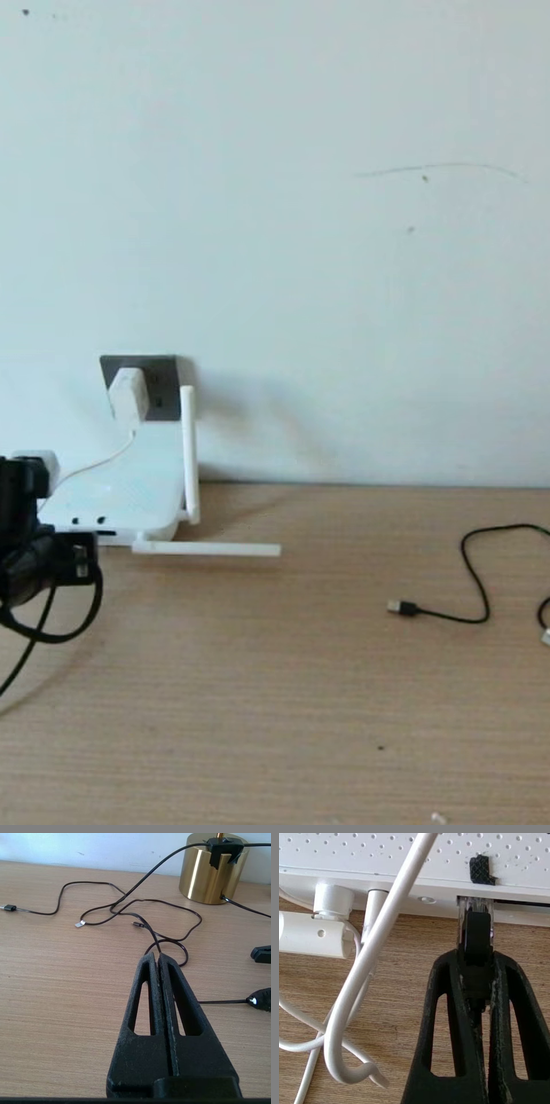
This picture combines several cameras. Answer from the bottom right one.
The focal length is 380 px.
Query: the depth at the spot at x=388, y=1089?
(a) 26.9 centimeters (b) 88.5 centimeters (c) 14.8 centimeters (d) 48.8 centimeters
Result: (c)
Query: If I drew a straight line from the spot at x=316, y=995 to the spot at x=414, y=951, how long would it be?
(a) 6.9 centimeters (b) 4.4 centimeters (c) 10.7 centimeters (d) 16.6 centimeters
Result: (b)
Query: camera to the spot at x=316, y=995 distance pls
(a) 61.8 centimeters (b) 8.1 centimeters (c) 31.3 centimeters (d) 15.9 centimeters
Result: (d)
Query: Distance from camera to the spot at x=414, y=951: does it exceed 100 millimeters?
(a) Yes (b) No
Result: (a)
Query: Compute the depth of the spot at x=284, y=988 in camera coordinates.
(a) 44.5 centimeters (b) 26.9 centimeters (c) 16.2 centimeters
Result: (c)
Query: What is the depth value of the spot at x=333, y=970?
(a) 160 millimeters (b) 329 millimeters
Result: (a)
